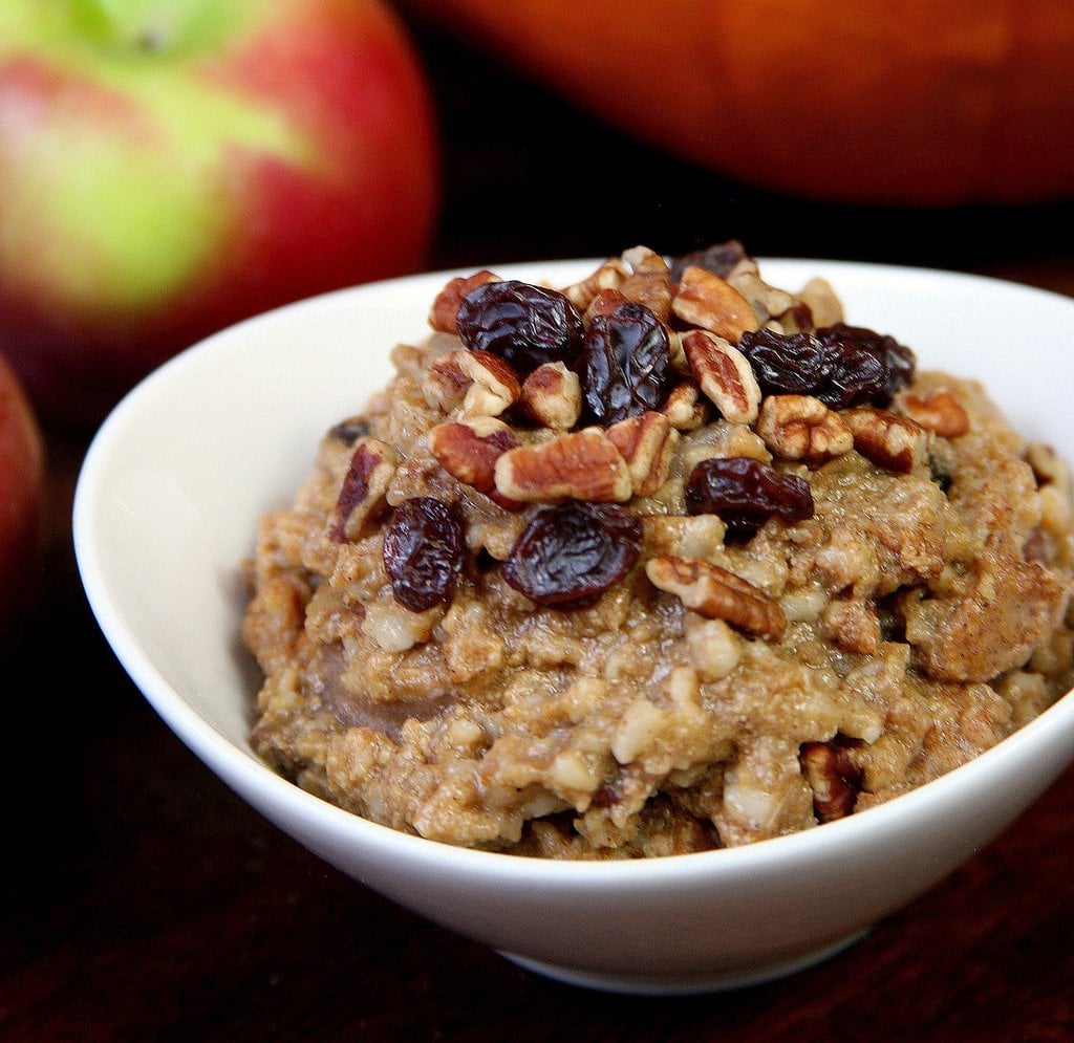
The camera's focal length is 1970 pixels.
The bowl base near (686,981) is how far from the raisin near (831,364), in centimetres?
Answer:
6.8 cm.
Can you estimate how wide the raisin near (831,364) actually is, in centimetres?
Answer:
0.9 cm.
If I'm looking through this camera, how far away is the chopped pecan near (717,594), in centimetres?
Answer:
18.9 cm.
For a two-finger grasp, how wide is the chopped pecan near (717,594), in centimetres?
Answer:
0.5 cm.
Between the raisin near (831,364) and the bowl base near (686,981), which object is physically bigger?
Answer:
The bowl base.
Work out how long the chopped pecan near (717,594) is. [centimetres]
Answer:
1.5 cm.
